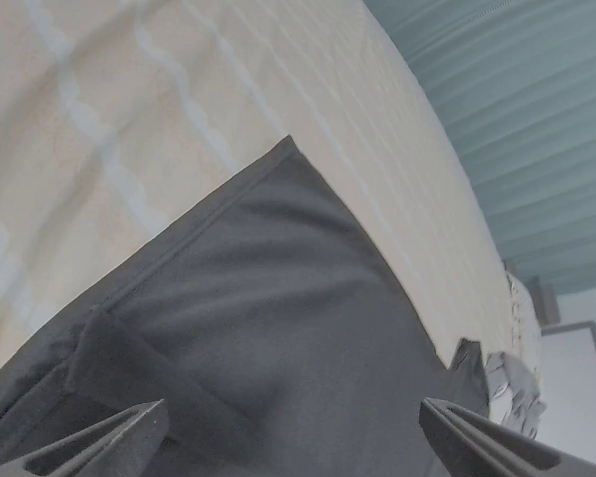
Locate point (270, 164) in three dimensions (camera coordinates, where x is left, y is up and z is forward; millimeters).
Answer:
(22, 60, 220)

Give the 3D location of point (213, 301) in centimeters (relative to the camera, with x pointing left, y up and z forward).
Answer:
(4.9, -3.6, 15.1)

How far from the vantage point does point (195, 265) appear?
0.497ft

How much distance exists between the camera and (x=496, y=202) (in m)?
1.387

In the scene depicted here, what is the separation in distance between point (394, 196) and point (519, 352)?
1064mm

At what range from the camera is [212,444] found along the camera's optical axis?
0.387 ft

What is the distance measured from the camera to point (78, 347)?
0.313ft

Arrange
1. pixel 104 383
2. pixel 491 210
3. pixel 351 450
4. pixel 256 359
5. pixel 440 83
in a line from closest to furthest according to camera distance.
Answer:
pixel 104 383, pixel 256 359, pixel 351 450, pixel 440 83, pixel 491 210

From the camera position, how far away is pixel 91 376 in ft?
0.310

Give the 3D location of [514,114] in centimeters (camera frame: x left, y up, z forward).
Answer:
(-108.0, 65.1, 111.9)

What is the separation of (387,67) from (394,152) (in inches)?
16.25

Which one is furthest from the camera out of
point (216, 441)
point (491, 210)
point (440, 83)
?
point (491, 210)

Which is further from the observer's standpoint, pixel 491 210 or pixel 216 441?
pixel 491 210

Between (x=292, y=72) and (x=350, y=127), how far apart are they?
10.5 centimetres

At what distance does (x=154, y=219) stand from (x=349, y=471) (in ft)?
0.772

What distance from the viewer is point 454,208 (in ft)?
2.165

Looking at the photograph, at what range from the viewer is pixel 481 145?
1.279 metres

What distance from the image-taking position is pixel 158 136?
0.163m

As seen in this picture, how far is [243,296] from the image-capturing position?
6.52 inches

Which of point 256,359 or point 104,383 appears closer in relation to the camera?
point 104,383

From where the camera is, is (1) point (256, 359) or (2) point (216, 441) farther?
(1) point (256, 359)

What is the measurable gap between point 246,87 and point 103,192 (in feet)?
0.551

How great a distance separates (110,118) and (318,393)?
229 mm
